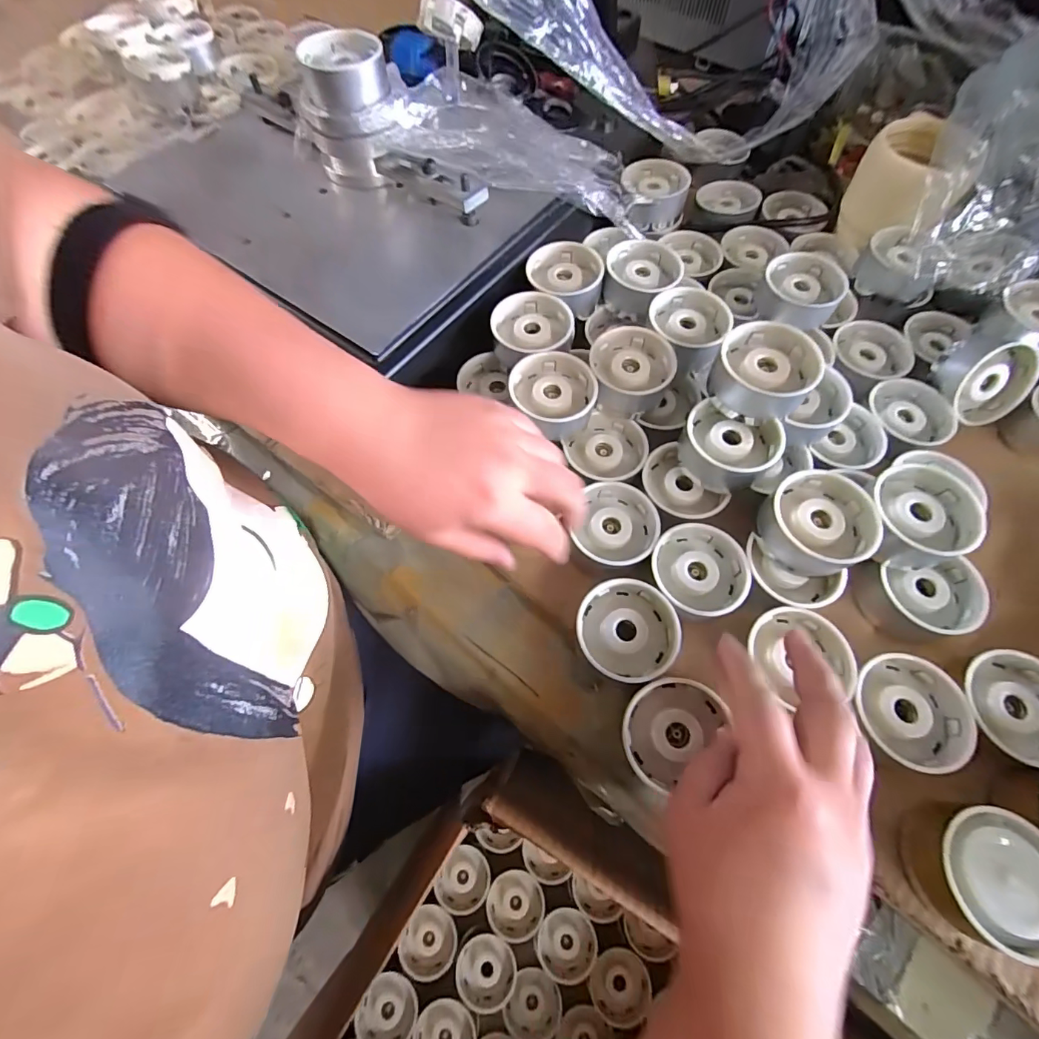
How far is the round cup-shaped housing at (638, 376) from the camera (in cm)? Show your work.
Edges: (631, 326), (631, 417)
Actual span ≈ 7.3 cm
Span in pixels = 417 - 326 = 91 px
Focal length ≈ 460 px
Distance from the camera = focal length × actual span / span in pixels = 460 × 7.3 / 91 = 36.9 cm
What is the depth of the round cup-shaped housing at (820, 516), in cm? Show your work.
Edges: (756, 523), (882, 523)
Actual span ≈ 8.7 cm
Span in pixels = 882 - 756 = 126 px
Distance from the camera = focal length × actual span / span in pixels = 460 × 8.7 / 126 = 31.8 cm
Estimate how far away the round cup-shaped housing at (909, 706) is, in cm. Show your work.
Edges: (857, 713), (973, 713)
Actual span ≈ 7.5 cm
Span in pixels = 973 - 857 = 116 px
Distance from the camera = focal length × actual span / span in pixels = 460 × 7.5 / 116 = 29.7 cm
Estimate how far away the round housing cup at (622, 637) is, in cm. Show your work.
Edges: (630, 578), (630, 684)
Actual span ≈ 7.3 cm
Span in pixels = 684 - 578 = 106 px
Distance from the camera = focal length × actual span / span in pixels = 460 × 7.3 / 106 = 31.7 cm
